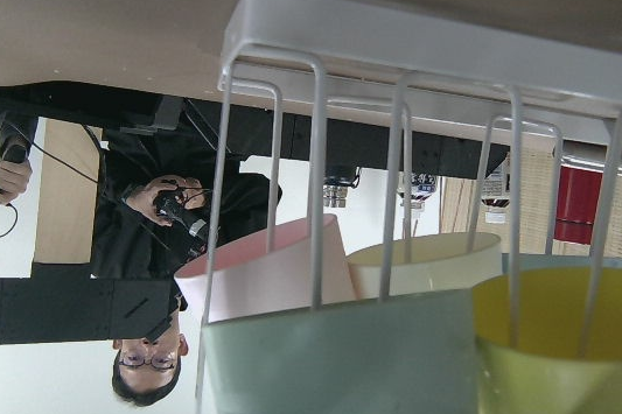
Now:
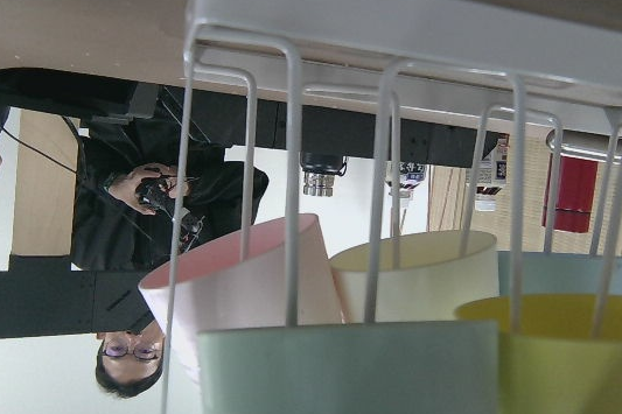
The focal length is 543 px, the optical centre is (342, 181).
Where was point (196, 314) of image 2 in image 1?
[228, 300]
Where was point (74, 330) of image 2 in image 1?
[92, 337]
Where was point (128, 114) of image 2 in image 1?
[154, 126]
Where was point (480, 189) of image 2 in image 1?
[489, 201]
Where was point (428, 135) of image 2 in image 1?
[439, 148]
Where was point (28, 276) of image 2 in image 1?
[49, 283]
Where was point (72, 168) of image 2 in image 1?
[94, 178]
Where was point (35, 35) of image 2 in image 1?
[81, 51]
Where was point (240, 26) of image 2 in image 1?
[280, 45]
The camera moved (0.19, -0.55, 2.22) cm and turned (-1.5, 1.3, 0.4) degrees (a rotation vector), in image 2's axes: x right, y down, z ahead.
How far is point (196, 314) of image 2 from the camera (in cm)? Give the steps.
Same point in image 1: (228, 300)
Lens distortion: small
Corrected for the turn = (228, 300) rotated by (1.5, -1.3, -0.4) degrees = (217, 287)
Disparity in y = 287 - 314 = -27 px
Pixels from centre = 287 - 181 = 106 px
Depth = (focal length * move down - pixels from centre * move ahead) / disparity = (543 * (-0.55) - 106 * 2.22) / (-27) = (-298.65 - 235.32) / (-27) = -533.97 / (-27) = 19.8 cm
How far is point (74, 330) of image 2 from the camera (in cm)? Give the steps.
Same point in image 1: (92, 337)
Lens distortion: small
Corrected for the turn = (92, 337) rotated by (1.5, -1.3, -0.4) degrees = (80, 325)
Disparity in x = 80 - 74 = 6 px, too small to triangulate
Depth by eye: about 102.1 cm
